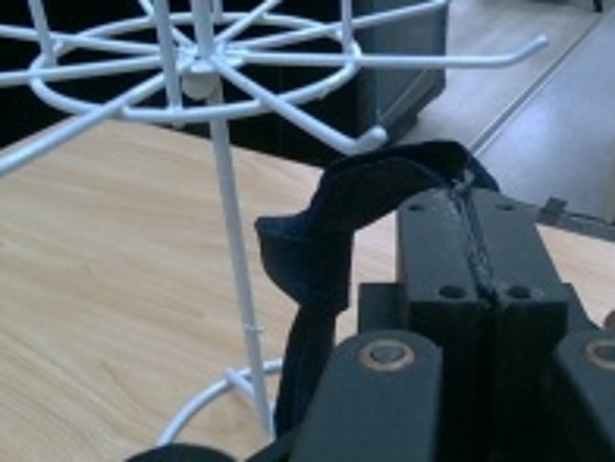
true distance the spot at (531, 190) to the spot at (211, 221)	1390 millimeters
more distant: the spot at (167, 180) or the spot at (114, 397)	The spot at (167, 180)
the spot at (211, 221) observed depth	518 millimeters
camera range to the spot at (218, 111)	182 millimeters
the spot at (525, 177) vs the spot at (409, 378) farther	The spot at (525, 177)
